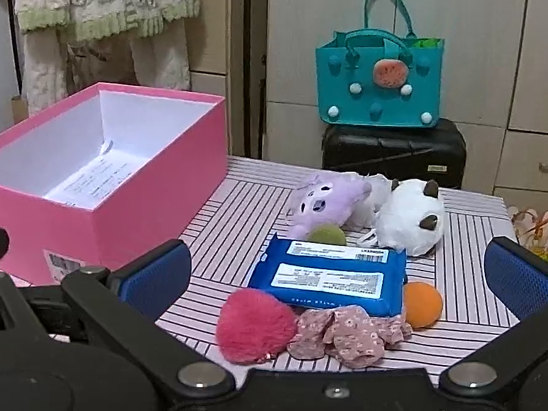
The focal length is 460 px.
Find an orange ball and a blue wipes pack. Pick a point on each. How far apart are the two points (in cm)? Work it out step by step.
Orange ball: at (423, 303), depth ≈ 35.8 cm
Blue wipes pack: at (301, 272), depth ≈ 37.9 cm
Gap across the image ≈ 10.5 cm
Depth gap = 37.9 - 35.8 = 2.1 cm
Distance = √(gap across the image² + depth gap²) = √(10.5² + 2.1²) = 10.7 cm
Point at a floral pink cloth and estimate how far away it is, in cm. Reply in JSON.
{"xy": [345, 333], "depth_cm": 30.7}
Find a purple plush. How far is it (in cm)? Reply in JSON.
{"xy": [328, 197], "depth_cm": 48.0}
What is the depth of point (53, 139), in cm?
49.8
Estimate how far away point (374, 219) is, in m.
0.503
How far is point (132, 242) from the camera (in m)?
0.369
